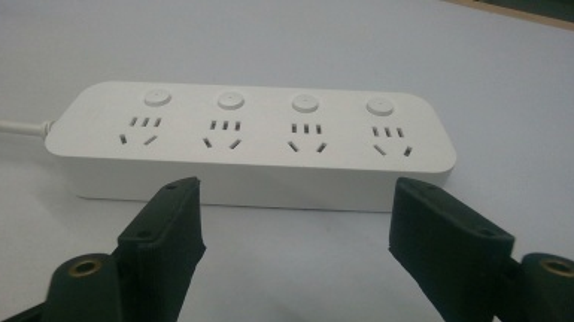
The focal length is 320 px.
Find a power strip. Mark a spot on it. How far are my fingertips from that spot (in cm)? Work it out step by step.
Where the fingertips would meet: at (285, 203), depth ≈ 11.2 cm
Power strip: at (298, 148), depth ≈ 15.4 cm
Forward = object depth − fingertip depth = 15.4 − 11.2 = 4.2 cm
Right of the fingertips ≈ 1.0 cm
Down from the fingertips ≈ -2.3 cm
Total distance = √(forward² + right² + down²) = √(4.2² + 1.0² + (-2.3)²) = 4.9 cm
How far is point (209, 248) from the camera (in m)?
0.155
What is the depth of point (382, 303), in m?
0.138
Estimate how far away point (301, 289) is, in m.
0.141
